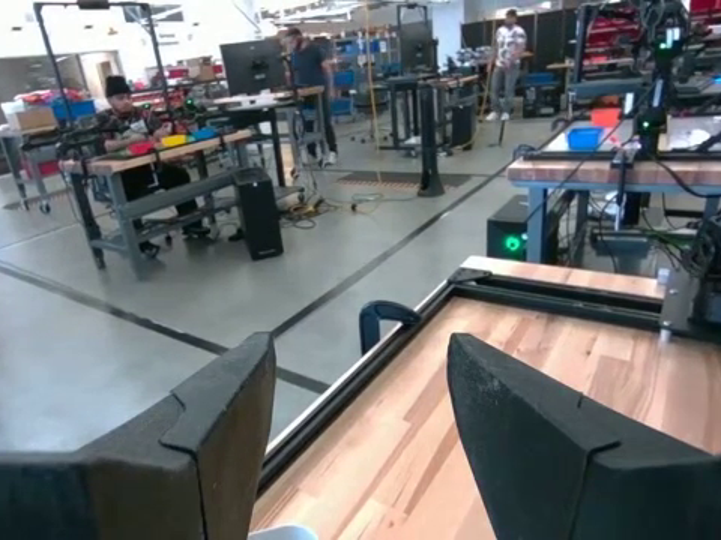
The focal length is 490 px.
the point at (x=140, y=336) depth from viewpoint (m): 2.67
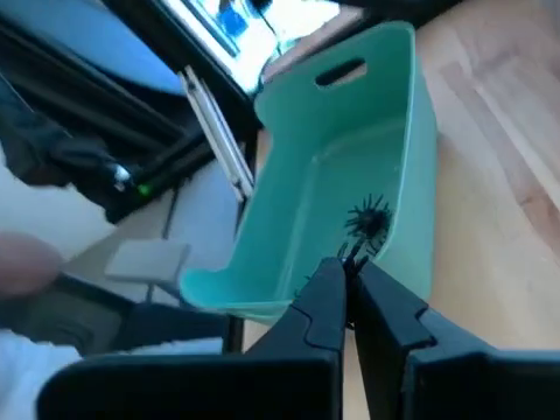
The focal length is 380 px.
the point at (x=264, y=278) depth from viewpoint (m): 0.28
